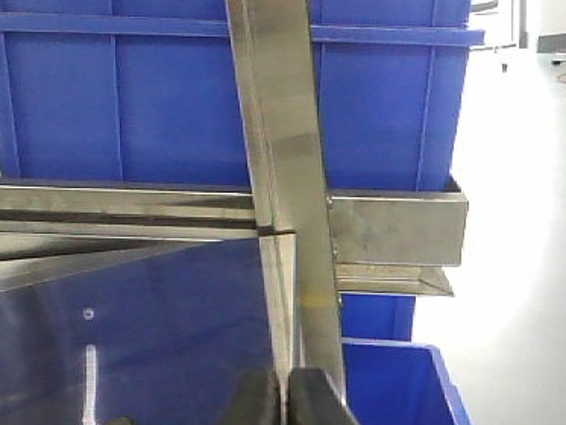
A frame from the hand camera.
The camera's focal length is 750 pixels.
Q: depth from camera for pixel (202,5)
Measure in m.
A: 0.683 m
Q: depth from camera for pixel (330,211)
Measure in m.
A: 0.662 m
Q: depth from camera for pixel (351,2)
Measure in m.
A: 0.693 m
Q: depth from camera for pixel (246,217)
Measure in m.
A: 0.702 m
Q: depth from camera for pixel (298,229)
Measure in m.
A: 0.664 m
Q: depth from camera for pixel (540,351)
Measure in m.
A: 2.185 m
